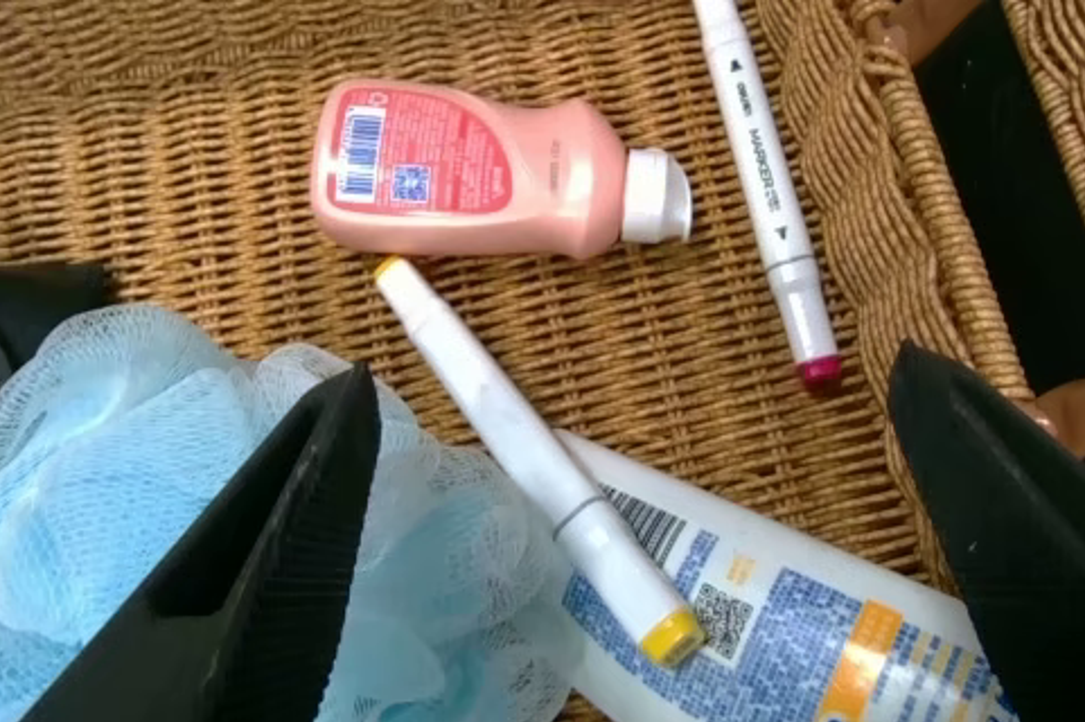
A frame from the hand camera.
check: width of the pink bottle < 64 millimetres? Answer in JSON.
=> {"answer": true}
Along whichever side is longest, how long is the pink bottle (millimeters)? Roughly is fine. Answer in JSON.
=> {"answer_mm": 113}
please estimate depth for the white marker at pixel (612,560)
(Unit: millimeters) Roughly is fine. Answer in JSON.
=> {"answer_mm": 167}
